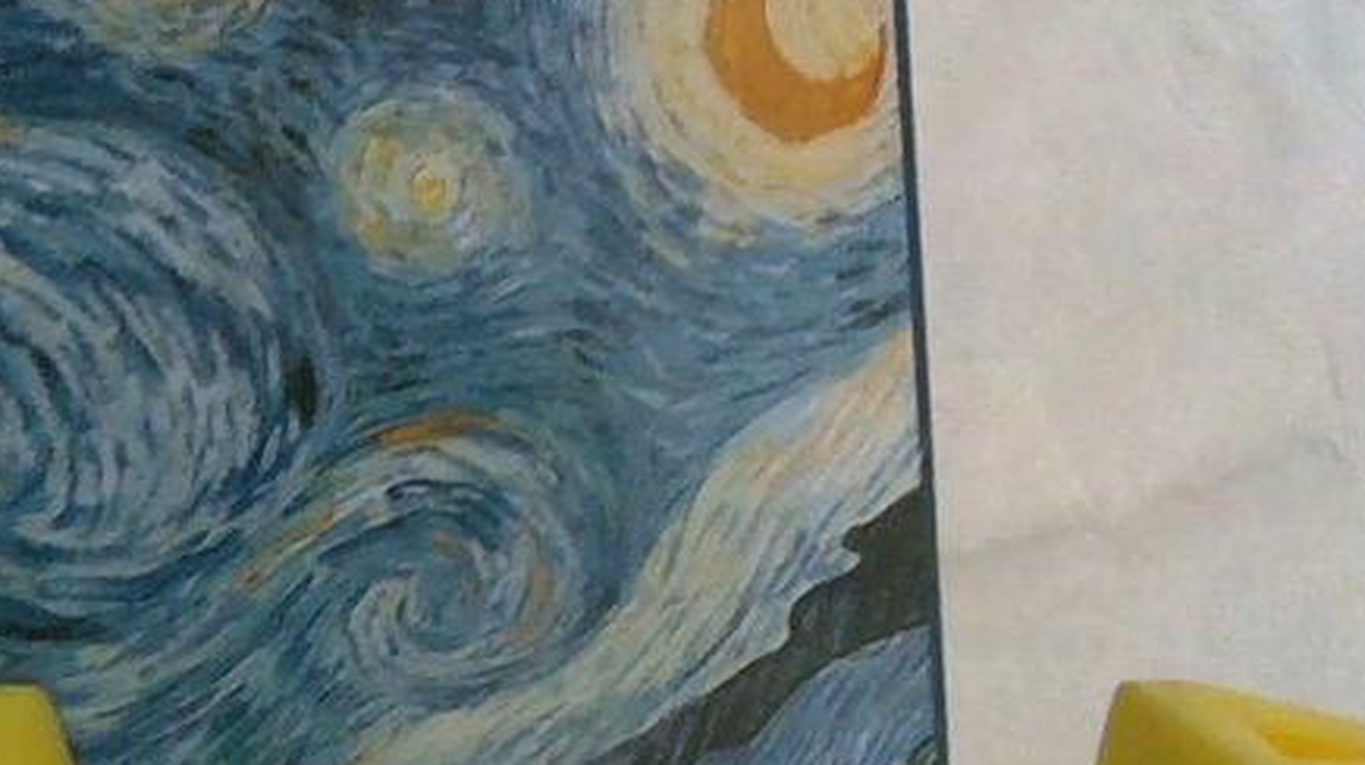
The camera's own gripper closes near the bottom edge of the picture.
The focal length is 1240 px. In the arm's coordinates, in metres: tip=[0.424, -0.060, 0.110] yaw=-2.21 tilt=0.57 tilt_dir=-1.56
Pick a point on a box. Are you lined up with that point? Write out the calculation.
Box: pixel (274, 343)
Where the gripper would land: (501, 677)
Error right in the picture ≈ -0.018 m
Error up in the picture ≈ 0.031 m
Picture right, in the arm's axes = (cos(yaw), sin(yaw)) = (cos(-2.21), sin(-2.21)) = (-0.597, -0.803)
Picture up, in the arm's axes = (-sin(yaw), cos(yaw)) = (0.803, -0.597)
Move = error right * picture right + error up * picture up = -0.018 * (-0.597, -0.803) + 0.031 * (0.803, -0.597) = (0.036, -0.004) m
Goal = tip + move = (0.424, -0.060) + (0.036, -0.004) = (0.460, -0.064) m
Distance to move = sqrt(0.036^2 + (-0.004)^2) = 0.036 m
Lined up (within 0.02 m)? 0.036 >= 0.02, so no
